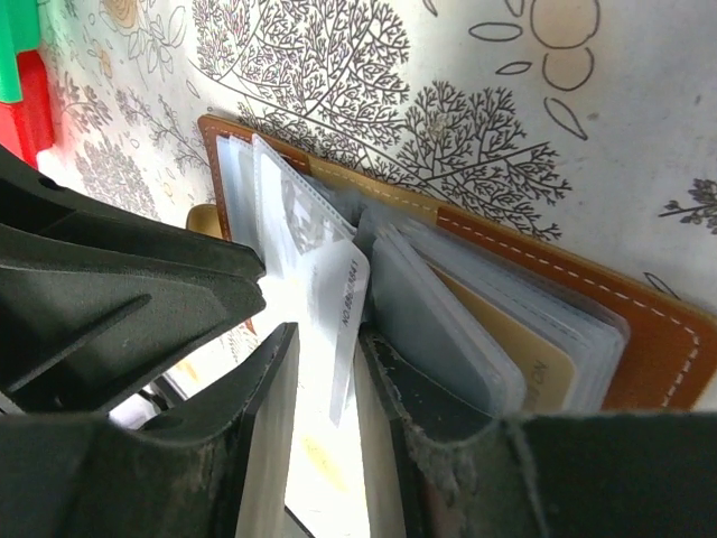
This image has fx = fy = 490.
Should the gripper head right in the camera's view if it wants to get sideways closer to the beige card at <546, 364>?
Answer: Yes.
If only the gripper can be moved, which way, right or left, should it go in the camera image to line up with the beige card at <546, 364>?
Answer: Right.
